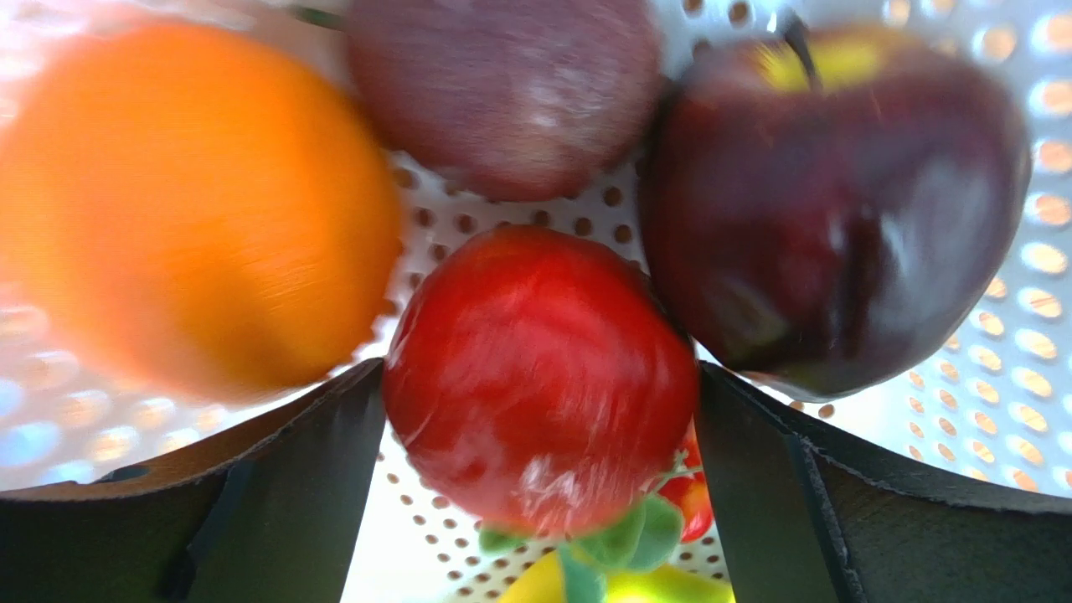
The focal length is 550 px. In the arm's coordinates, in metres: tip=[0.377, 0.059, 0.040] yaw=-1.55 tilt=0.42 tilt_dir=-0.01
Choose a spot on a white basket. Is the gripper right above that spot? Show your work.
White basket: at (968, 415)
Going straight down, the gripper lands at: (540, 375)
Error right in the image ~ 0.119 m
Error up in the image ~ -0.009 m
Image right, in the arm's axes = (cos(yaw), sin(yaw)) = (cos(-1.55), sin(-1.55)) = (0.021, -1.000)
Image up, in the arm's axes = (-sin(yaw), cos(yaw)) = (1.000, 0.021)
Move = error right * image right + error up * image up = 0.119 * (0.021, -1.000) + (-0.009) * (1.000, 0.021) = (-0.007, -0.119) m
Target = tip + move = (0.377, 0.059) + (-0.007, -0.119) = (0.370, -0.060) m
Distance to move = sqrt((-0.007)**2 + (-0.119)**2) = 0.119 m
Lined up (within 0.02 m)? 0.119 >= 0.02, so no
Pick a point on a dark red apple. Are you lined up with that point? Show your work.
Dark red apple: at (837, 202)
Going straight down, the gripper lands at: (540, 375)
Error right in the image ~ 0.045 m
Error up in the image ~ 0.060 m
Image right, in the arm's axes = (cos(yaw), sin(yaw)) = (cos(-1.55), sin(-1.55)) = (0.021, -1.000)
Image up, in the arm's axes = (-sin(yaw), cos(yaw)) = (1.000, 0.021)
Move = error right * image right + error up * image up = 0.045 * (0.021, -1.000) + 0.060 * (1.000, 0.021) = (0.061, -0.044) m
Target = tip + move = (0.377, 0.059) + (0.061, -0.044) = (0.438, 0.015) m
Distance to move = sqrt(0.061**2 + (-0.044)**2) = 0.075 m
Lined up (within 0.02 m)? 0.075 >= 0.02, so no
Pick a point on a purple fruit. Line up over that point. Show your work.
Purple fruit: at (504, 89)
Going straight down, the gripper lands at: (540, 375)
Error right in the image ~ -0.007 m
Error up in the image ~ 0.075 m
Image right, in the arm's axes = (cos(yaw), sin(yaw)) = (cos(-1.55), sin(-1.55)) = (0.021, -1.000)
Image up, in the arm's axes = (-sin(yaw), cos(yaw)) = (1.000, 0.021)
Move = error right * image right + error up * image up = -0.007 * (0.021, -1.000) + 0.075 * (1.000, 0.021) = (0.075, 0.009) m
Target = tip + move = (0.377, 0.059) + (0.075, 0.009) = (0.452, 0.068) m
Distance to move = sqrt(0.075**2 + 0.009**2) = 0.076 m
Lined up before moving (within 0.02 m)? 0.076 >= 0.02, so no
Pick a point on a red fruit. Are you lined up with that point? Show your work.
Red fruit: at (534, 315)
Going straight down, the gripper lands at: (540, 375)
Error right in the image ~ -0.002 m
Error up in the image ~ 0.031 m
Image right, in the arm's axes = (cos(yaw), sin(yaw)) = (cos(-1.55), sin(-1.55)) = (0.021, -1.000)
Image up, in the arm's axes = (-sin(yaw), cos(yaw)) = (1.000, 0.021)
Move = error right * image right + error up * image up = -0.002 * (0.021, -1.000) + 0.031 * (1.000, 0.021) = (0.031, 0.003) m
Target = tip + move = (0.377, 0.059) + (0.031, 0.003) = (0.408, 0.062) m
Distance to move = sqrt(0.031**2 + 0.003**2) = 0.031 m
Lined up (within 0.02 m)? 0.031 >= 0.02, so no
